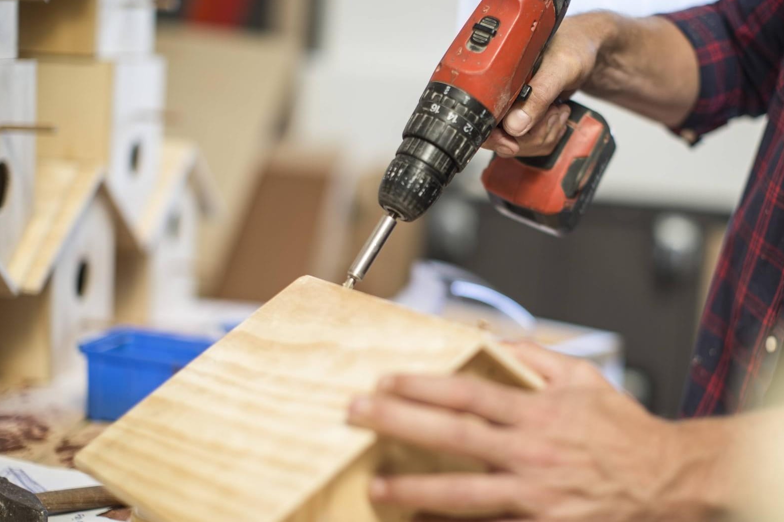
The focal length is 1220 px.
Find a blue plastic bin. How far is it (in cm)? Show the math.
Location: (133, 367)
Endpoints: (87, 394), (208, 338)
Size in the image = sqrt((208 - 87)^2 + (394 - 338)^2) = 133 px
Physical size: about 12.1 cm
Depth = focal length * physical size / size in the image = 1220 * 12.1 / 133 = 111.0 cm
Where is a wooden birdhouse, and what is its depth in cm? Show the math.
Location: (165, 241)
Endpoints: (140, 324), (195, 145)
Size in the image = sqrt((195 - 140)^2 + (324 - 145)^2) = 187 px
Physical size: about 22.5 cm
Depth = focal length * physical size / size in the image = 1220 * 22.5 / 187 = 146.8 cm
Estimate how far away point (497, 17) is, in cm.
98.7
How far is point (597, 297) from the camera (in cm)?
219.8
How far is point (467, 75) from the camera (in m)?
0.968
